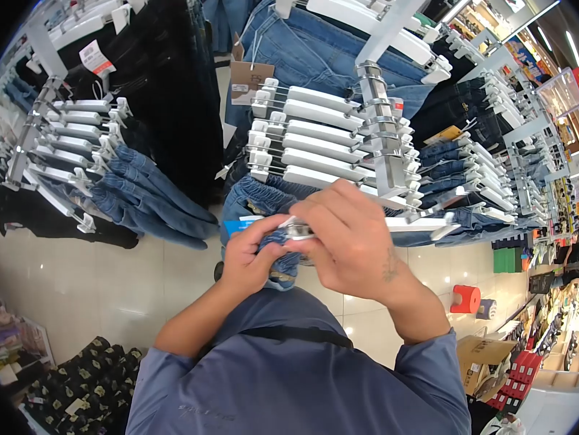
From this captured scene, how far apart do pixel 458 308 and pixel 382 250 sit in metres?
2.406

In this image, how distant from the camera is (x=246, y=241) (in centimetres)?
25.8

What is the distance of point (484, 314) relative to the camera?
165.8 centimetres

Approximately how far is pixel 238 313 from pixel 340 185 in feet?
1.052

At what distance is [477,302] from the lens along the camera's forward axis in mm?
1498

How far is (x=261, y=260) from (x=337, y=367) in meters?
0.182

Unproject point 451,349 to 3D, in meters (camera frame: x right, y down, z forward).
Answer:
(0.242, 0.196, 0.220)

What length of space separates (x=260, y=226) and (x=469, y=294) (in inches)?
90.53

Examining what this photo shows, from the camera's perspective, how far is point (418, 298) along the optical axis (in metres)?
0.208

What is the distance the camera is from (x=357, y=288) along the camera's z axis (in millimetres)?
177

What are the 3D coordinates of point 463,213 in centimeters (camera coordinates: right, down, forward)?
(43.7, -1.2, 43.2)

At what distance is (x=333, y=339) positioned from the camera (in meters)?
0.348

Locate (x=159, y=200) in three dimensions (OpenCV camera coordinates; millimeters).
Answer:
(-317, -44, 471)

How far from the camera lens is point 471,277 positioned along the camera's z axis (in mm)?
1975

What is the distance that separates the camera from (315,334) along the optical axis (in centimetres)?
33.8

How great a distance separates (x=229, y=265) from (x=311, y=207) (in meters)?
0.150

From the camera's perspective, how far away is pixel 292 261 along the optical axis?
0.928ft
